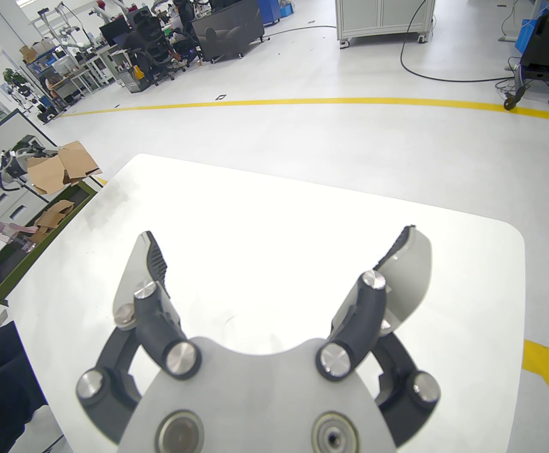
Need depth of pixel (323, 44) from the camera. No need to be exact.
Answer:
approximately 2.1m
Can you estimate how far pixel (103, 15) is from pixel (324, 129)? No need to be exact.
Answer:
approximately 3.9m
distance from camera to pixel (466, 50)? No need to be exact.
Answer:
approximately 1.7m
Next: depth of pixel (162, 113) minus depth of pixel (469, 307). No need to be exact.
Answer:
approximately 2.1m
What's the distance to pixel (371, 9) from the camera position? No need to be exact.
Answer:
approximately 1.4m
How far is pixel (103, 15) from where the picture was taken? No need to be exact.
Answer:
approximately 2.7m
